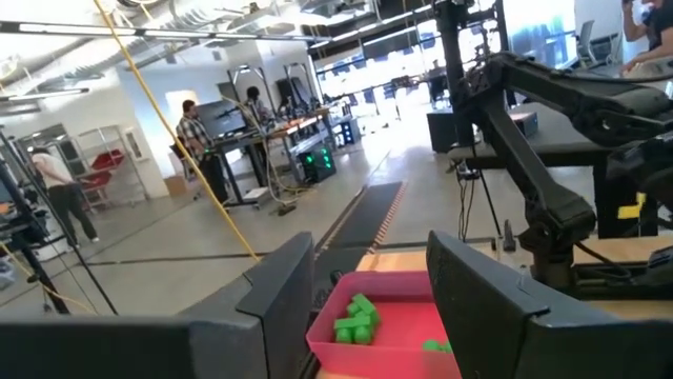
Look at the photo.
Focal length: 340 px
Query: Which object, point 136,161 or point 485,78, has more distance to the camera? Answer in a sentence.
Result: When point 136,161 and point 485,78 are compared by camera distance, the farther is point 136,161.
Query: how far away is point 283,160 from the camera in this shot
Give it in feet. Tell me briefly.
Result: Point 283,160 has a depth from the camera of 16.7 feet.
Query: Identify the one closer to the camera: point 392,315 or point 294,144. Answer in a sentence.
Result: Between point 392,315 and point 294,144, the one closer to the camera is point 392,315.
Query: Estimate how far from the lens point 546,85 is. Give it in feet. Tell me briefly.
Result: The camera sees point 546,85 at a depth of 1.5 feet.
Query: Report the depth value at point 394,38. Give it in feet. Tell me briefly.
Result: The image puts point 394,38 at a depth of 16.0 feet.
